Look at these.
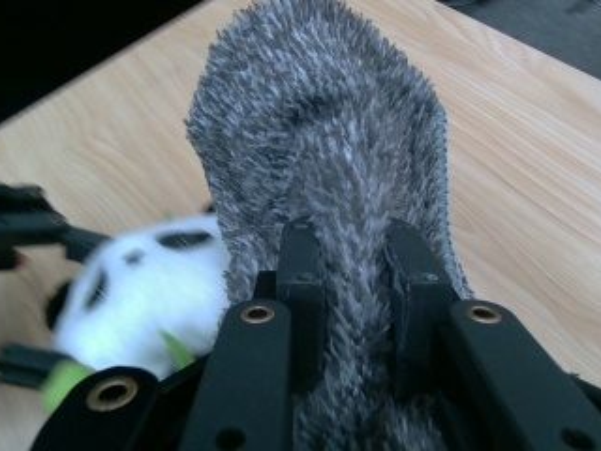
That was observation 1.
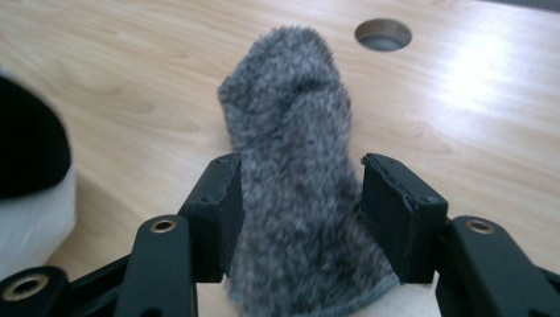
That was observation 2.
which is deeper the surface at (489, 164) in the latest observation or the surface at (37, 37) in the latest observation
The surface at (37, 37) in the latest observation is deeper.

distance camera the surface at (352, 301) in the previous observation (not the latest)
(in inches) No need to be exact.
3 in.

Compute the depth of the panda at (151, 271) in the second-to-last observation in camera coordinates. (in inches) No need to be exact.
About 8 in from the camera.

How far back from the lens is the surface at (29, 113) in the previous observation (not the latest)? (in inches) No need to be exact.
The depth is 17 in.

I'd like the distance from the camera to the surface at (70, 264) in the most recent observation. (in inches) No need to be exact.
It's 7 in away.

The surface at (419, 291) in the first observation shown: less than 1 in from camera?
No

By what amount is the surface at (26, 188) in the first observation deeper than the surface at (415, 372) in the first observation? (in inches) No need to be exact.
About 6 in further away.

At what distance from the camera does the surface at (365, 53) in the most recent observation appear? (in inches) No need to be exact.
10 in or so.

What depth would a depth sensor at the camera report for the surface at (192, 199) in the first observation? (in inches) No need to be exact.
13 in from the camera.

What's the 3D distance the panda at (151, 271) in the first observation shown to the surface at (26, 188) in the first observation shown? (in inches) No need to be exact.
The distance is about 4 in.

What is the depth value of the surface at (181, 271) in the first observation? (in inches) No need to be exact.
Estimated at 7 in.

